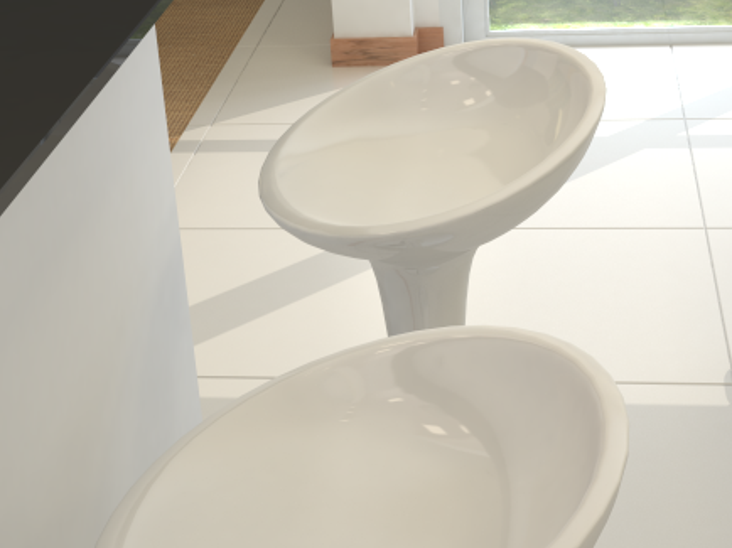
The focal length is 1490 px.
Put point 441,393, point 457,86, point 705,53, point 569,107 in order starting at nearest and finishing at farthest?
point 441,393 → point 569,107 → point 457,86 → point 705,53

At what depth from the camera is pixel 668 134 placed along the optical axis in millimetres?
4197

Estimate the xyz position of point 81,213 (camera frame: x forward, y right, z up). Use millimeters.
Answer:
(1667, -316, 68)

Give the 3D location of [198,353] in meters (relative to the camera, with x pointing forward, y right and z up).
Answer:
(3.31, -0.37, -0.17)

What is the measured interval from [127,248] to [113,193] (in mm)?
87

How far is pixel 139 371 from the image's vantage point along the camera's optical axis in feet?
6.23

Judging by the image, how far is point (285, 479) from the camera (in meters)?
1.35

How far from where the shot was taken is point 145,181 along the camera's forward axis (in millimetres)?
1909

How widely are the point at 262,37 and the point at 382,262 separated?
3.43 metres

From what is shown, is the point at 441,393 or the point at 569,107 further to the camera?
the point at 569,107

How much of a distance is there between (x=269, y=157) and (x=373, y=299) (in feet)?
5.04

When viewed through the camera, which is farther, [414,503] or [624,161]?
[624,161]

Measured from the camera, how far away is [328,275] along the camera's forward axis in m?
3.59

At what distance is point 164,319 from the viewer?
201 cm

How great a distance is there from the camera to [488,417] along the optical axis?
135 centimetres

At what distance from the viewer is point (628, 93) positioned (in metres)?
4.49

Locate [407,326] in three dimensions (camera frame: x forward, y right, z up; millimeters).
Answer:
(1949, 53, -65)

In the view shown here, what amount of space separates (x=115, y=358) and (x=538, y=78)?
25.8 inches

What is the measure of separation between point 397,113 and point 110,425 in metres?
0.58

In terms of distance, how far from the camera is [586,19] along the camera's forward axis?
4853 mm

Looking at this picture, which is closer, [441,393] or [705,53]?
[441,393]

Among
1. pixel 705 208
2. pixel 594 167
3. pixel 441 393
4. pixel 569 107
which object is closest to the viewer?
pixel 441 393

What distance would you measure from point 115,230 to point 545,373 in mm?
674
